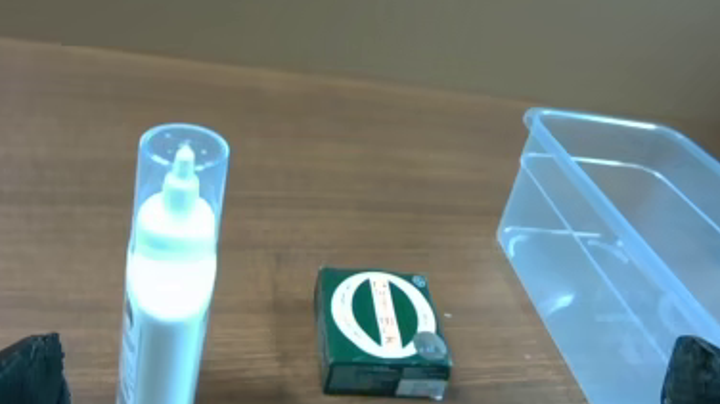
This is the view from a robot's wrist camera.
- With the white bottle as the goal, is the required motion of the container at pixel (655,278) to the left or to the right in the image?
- left
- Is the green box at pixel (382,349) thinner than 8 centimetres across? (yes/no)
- yes
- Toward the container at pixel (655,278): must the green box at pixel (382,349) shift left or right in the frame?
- right
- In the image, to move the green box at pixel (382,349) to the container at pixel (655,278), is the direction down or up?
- up
